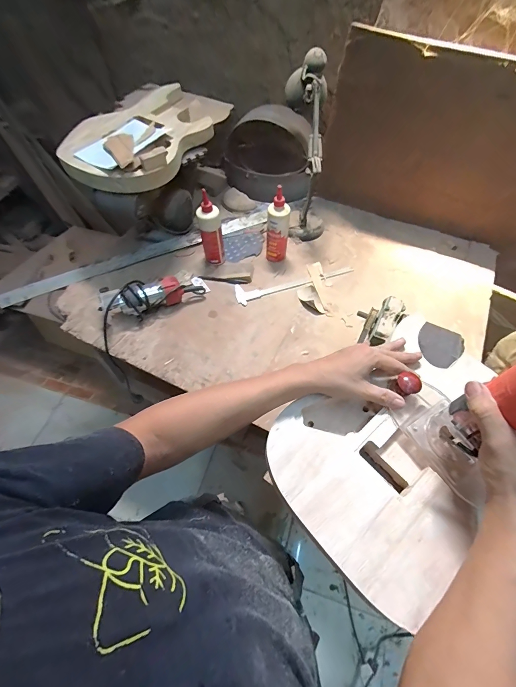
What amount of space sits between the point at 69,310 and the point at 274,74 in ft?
3.421

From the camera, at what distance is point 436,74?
2.765ft

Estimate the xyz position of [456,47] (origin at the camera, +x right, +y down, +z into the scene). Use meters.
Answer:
(0.452, -0.676, 0.720)

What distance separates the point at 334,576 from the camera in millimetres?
1166

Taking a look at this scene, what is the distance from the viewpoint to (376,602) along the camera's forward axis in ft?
1.109

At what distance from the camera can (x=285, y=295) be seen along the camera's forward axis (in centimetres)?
96.6

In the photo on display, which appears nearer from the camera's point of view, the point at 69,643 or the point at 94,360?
the point at 69,643

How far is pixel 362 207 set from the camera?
1.230m

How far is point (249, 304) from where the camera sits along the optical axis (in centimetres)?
94.8

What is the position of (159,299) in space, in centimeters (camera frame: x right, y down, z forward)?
(-27.6, -12.3, 88.5)

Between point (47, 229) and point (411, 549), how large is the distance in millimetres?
2023

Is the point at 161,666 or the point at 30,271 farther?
the point at 30,271

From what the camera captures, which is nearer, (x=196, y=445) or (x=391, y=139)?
(x=196, y=445)

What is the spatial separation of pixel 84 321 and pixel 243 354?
0.475 meters

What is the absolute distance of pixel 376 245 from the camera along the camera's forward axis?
3.566 ft

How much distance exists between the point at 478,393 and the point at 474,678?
0.229 metres

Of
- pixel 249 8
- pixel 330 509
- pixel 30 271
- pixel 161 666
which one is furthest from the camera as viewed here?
pixel 30 271

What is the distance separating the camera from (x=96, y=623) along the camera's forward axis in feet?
0.591

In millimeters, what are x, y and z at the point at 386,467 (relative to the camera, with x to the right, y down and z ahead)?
(177, 172, 436)

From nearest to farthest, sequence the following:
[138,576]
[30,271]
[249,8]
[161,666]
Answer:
[161,666], [138,576], [249,8], [30,271]

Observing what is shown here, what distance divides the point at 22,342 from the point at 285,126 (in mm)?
1526

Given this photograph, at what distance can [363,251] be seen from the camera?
107.2 centimetres

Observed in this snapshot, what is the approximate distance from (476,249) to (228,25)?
1076 millimetres
